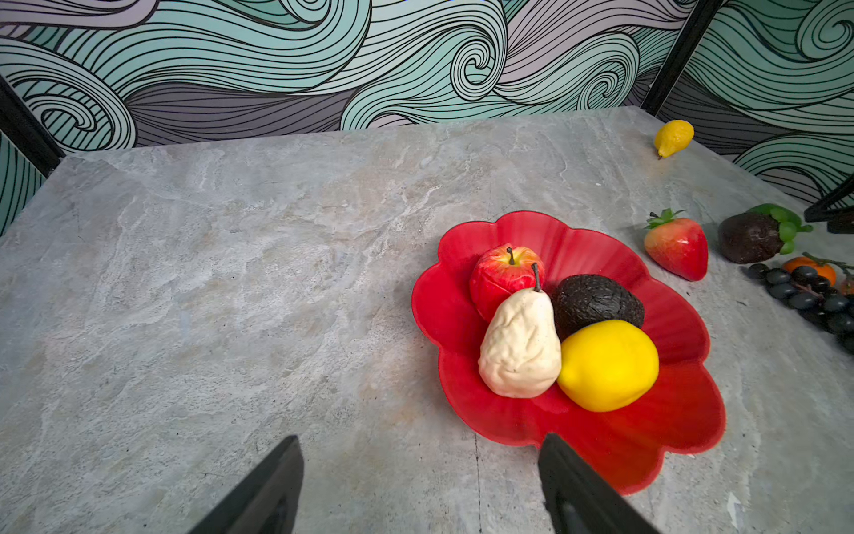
Operator: After turning this image 90 degrees to the left, is the bowl located at column 674, row 419 in the bottom or top half?
Robot: top
Operator: Supposing the image were spun a quarter turn four times, would the dark avocado located at column 748, row 232 lie to the left or right of the yellow fruit located at column 609, row 371?
Robot: right
Operator: Is more or less of the yellow fruit located at column 609, row 371 found on the photo's left half than on its right half?
Robot: less
Operator: With two side-by-side cameras at this spot, which would have the smaller pixel offset between views: the yellow fruit located at column 609, row 371 or the dark avocado located at column 748, row 232?
Robot: the dark avocado
